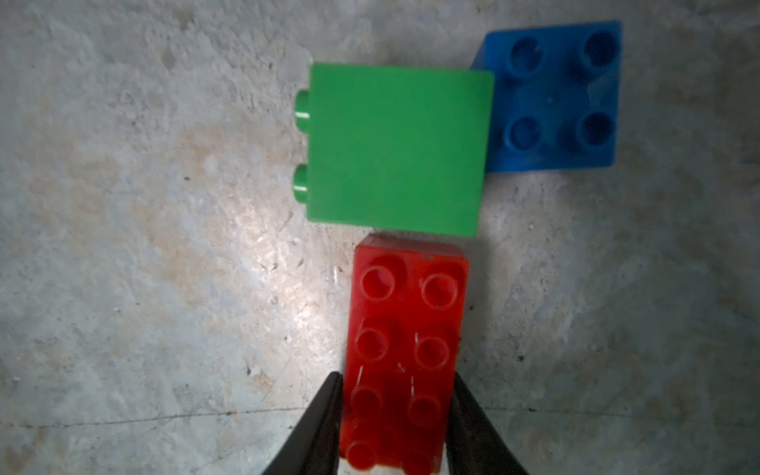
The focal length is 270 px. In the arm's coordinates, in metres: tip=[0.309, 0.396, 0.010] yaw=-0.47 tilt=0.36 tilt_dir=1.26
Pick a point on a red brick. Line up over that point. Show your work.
Red brick: at (405, 329)
Where the gripper would land: (388, 387)
Offset right in the picture ≈ 0.006 m
Offset up in the picture ≈ 0.028 m
Picture right, in the arm's axes = (cos(yaw), sin(yaw)) = (cos(-0.47), sin(-0.47)) = (0.892, -0.453)
Picture up, in the arm's axes = (-sin(yaw), cos(yaw)) = (0.453, 0.892)
Move = offset right × picture right + offset up × picture up = 0.006 × (0.892, -0.453) + 0.028 × (0.453, 0.892) = (0.018, 0.022) m
Goal = tip + move = (0.309, 0.396) + (0.018, 0.022) = (0.327, 0.418) m
Distance to move = √(0.018² + 0.022²) = 0.028 m
Lined up already (within 0.02 m)? 0.028 ≥ 0.02, so no
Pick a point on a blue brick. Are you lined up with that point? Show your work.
Blue brick: at (551, 103)
Where the gripper would land: (388, 387)
Offset right in the picture ≈ 0.040 m
Offset up in the picture ≈ 0.083 m
Picture right, in the arm's axes = (cos(yaw), sin(yaw)) = (cos(-0.47), sin(-0.47)) = (0.892, -0.453)
Picture up, in the arm's axes = (-sin(yaw), cos(yaw)) = (0.453, 0.892)
Move = offset right × picture right + offset up × picture up = 0.040 × (0.892, -0.453) + 0.083 × (0.453, 0.892) = (0.073, 0.056) m
Goal = tip + move = (0.309, 0.396) + (0.073, 0.056) = (0.382, 0.452) m
Distance to move = √(0.073² + 0.056²) = 0.092 m
Lined up (within 0.02 m)? 0.092 ≥ 0.02, so no
